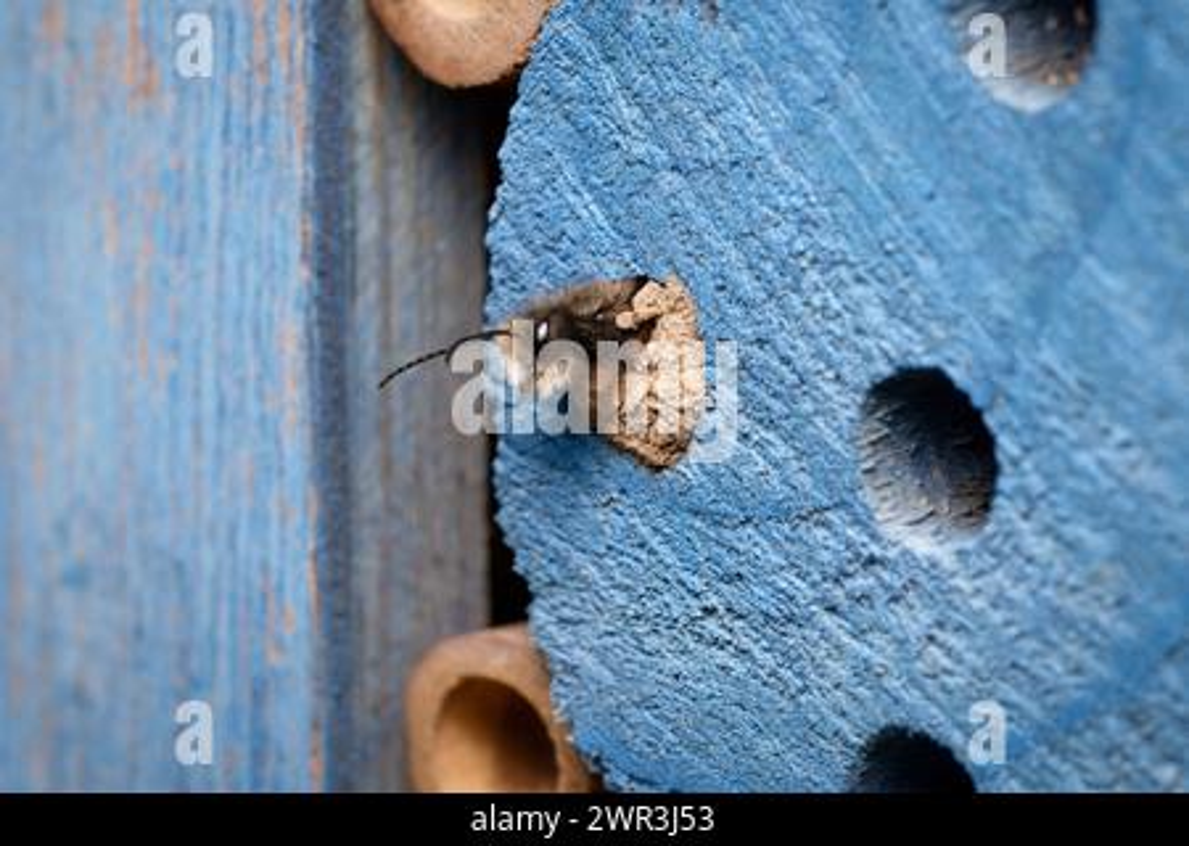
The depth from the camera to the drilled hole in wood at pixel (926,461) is 121 mm.
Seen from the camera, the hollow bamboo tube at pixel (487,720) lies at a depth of 149 mm.
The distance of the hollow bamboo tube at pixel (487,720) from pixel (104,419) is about 30 mm.
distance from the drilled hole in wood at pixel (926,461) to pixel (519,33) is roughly 31 mm
